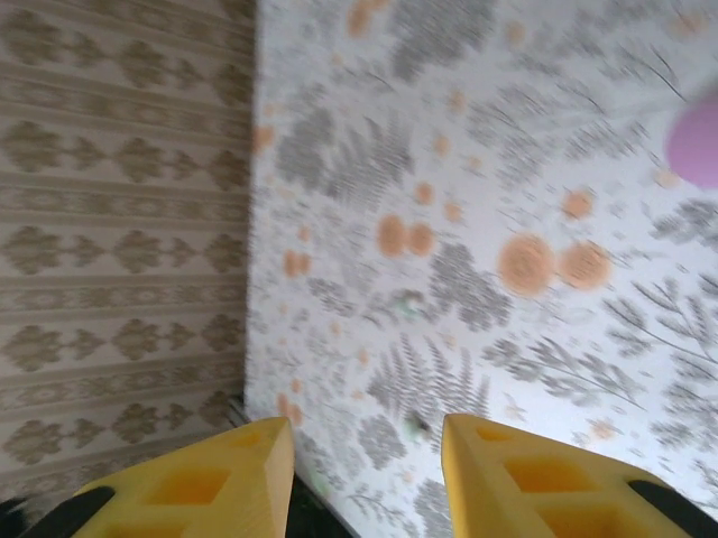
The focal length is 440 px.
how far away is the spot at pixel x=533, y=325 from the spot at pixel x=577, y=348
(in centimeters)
Around 3.2 centimeters
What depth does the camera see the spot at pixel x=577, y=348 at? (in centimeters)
Around 27.0 centimeters
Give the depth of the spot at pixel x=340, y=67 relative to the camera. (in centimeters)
Around 48.7 centimeters
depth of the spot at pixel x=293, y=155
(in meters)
Around 0.583 meters
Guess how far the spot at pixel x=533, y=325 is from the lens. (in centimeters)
Around 29.4 centimeters
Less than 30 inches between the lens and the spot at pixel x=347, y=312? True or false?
True
